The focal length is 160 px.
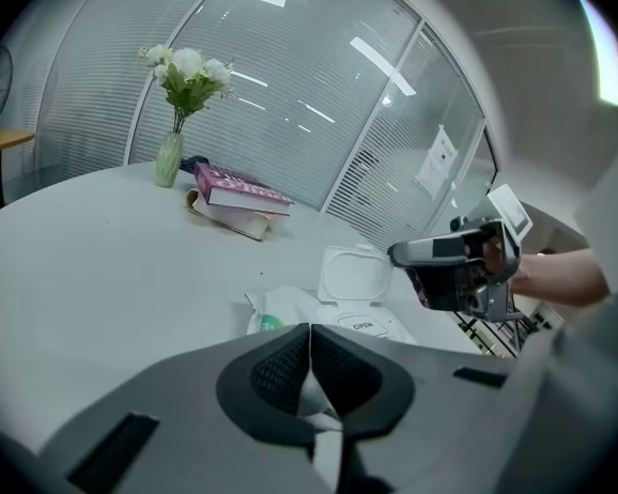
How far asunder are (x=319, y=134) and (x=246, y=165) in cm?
39.3

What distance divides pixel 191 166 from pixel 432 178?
4.986 ft

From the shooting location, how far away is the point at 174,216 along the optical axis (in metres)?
0.226

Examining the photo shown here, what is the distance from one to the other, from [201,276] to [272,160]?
2.390ft

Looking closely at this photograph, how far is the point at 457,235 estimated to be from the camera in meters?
0.127

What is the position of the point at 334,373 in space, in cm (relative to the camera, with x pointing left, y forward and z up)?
(-1.4, 7.6, -7.0)

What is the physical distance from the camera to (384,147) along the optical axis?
820mm

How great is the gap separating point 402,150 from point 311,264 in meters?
1.040

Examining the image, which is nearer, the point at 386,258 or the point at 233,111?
the point at 386,258

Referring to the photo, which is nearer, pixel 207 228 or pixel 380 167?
pixel 207 228

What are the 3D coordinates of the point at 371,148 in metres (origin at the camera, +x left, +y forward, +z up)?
(-0.359, 0.808, 0.570)

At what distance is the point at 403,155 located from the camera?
0.876m

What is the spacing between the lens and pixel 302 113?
0.643 metres

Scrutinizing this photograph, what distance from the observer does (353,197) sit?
937mm

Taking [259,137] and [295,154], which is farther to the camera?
[295,154]

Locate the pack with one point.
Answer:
[338, 315]

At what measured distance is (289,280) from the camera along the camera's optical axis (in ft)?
0.754

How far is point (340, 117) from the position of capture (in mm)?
688
